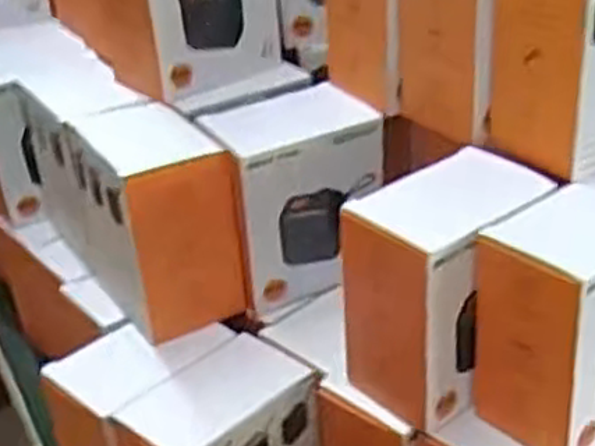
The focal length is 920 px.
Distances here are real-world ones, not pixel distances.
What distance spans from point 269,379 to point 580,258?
0.199m

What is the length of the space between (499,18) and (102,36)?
291 millimetres

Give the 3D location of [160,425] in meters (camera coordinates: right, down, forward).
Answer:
(-0.072, 0.108, 0.500)

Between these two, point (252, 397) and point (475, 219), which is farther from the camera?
point (252, 397)

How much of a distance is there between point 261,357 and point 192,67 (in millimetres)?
192

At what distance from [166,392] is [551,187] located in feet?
0.789

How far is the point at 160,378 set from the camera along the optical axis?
21.20 inches

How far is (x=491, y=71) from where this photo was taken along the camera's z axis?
49.2cm

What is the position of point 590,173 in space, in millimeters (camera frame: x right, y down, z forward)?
(153, -26, 473)

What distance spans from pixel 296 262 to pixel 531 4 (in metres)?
0.216

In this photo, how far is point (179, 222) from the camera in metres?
0.536

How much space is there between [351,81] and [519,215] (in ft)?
0.571

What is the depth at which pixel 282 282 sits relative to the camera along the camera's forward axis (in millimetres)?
580

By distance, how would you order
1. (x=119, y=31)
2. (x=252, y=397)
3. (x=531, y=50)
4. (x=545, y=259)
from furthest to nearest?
(x=119, y=31)
(x=252, y=397)
(x=531, y=50)
(x=545, y=259)

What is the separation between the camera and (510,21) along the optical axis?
18.28 inches

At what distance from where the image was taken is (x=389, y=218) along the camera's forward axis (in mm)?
451

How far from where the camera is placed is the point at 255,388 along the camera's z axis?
520mm

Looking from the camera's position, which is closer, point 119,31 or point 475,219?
point 475,219

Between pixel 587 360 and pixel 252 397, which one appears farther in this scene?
pixel 252 397

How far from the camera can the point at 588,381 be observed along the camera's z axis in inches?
16.69

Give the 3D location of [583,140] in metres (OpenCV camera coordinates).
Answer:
(0.146, -0.042, 0.460)

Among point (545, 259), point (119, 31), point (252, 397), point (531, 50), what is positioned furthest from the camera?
point (119, 31)

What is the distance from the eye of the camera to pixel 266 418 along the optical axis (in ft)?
1.669
